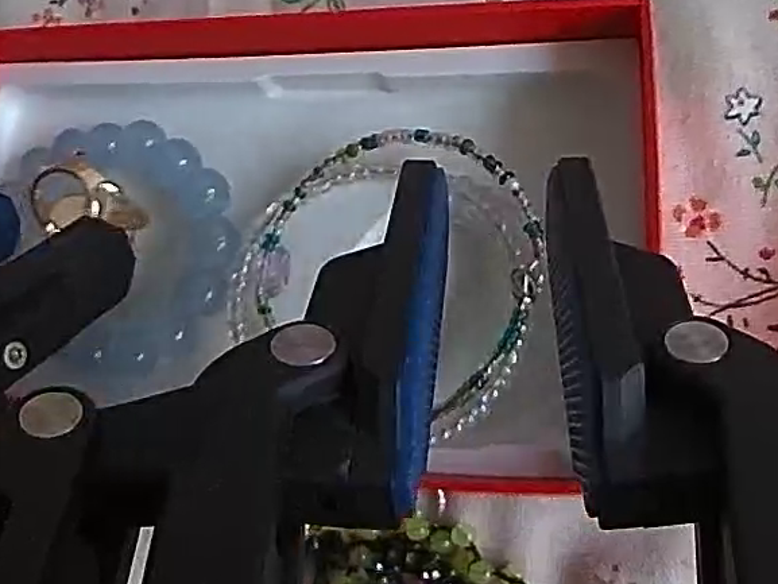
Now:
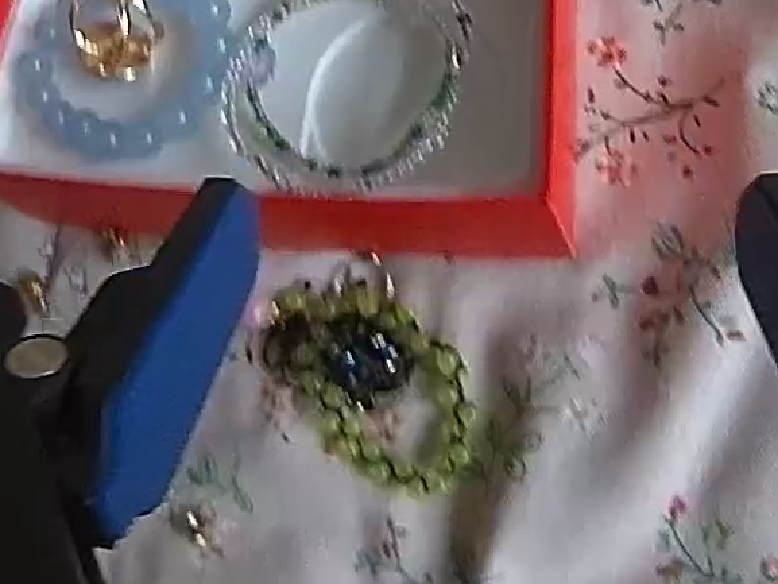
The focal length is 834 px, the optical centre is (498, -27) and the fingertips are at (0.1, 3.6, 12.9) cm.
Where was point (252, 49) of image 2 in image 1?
[260, 247]
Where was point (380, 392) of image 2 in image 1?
out of view
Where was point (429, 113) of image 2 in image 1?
[493, 359]
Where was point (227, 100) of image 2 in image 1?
[232, 313]
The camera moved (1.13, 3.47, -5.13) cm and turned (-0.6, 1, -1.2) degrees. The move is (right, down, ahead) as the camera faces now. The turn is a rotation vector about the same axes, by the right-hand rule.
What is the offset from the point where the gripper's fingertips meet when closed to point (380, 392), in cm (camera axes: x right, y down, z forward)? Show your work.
Same point in image 1: out of view, so can't triangulate
Depth by eye ≈ 19.8 cm
Right of the camera ≈ -3.1 cm
Down from the camera ≈ 11.0 cm
From the fingertips = (right, down, depth) − fingertips = (-3.1, 11.0, 19.8) − (0.1, 3.6, 12.9) = (-3.2, 7.4, 6.9) cm
Is that point where the fingertips would close? no
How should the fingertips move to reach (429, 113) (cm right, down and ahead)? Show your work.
Same point in image 1: (493, 359)
Lens distortion: too large to triangulate
Depth by eye ≈ 18.9 cm
Right of the camera = (x − centre x) × depth / focal length = (429 − 498) × 18.9 / 834 = -1.6 cm
Down from the camera = (y − centre y) × depth / focal length = (113 − (-27)) × 18.9 / 834 = 3.2 cm
From the fingertips = (right, down, depth) − fingertips = (-1.6, 3.2, 18.9) − (0.1, 3.6, 12.9) = (-1.7, -0.4, 6.0) cm
Is that point where the fingertips would close? no
